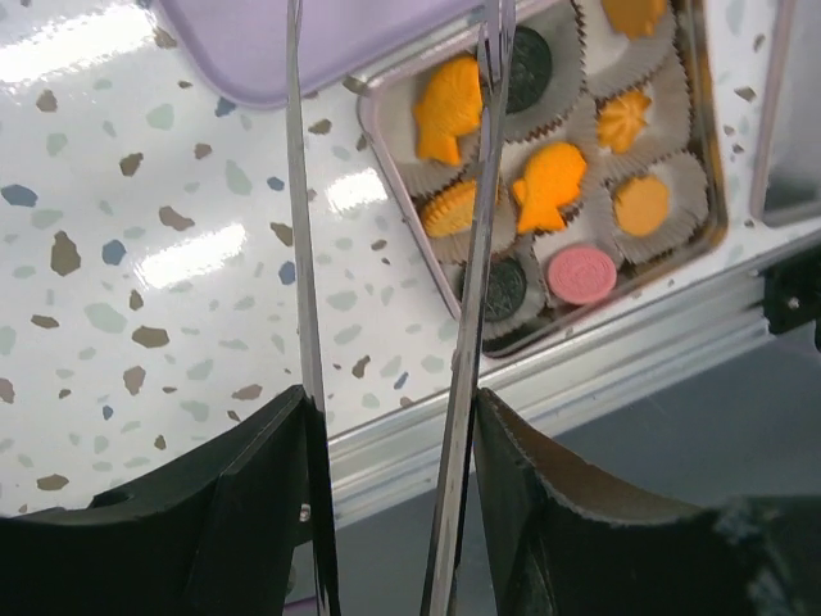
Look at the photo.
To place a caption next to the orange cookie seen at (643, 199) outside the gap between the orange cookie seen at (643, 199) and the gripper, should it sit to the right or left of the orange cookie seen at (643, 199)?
right
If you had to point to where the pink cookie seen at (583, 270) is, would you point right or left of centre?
right
